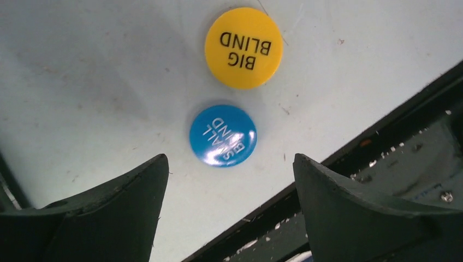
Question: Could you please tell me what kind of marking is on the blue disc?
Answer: The blue disc has white lettering on it that appears to read "DUMMY".

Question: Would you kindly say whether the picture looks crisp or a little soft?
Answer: A little soft

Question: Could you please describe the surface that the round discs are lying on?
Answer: A flat, pale grey surface

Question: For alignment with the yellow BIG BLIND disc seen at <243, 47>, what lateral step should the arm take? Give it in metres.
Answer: 0.009 metres right

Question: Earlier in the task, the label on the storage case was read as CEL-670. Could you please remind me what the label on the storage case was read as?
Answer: CEL-670

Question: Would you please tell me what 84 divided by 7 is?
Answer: 12

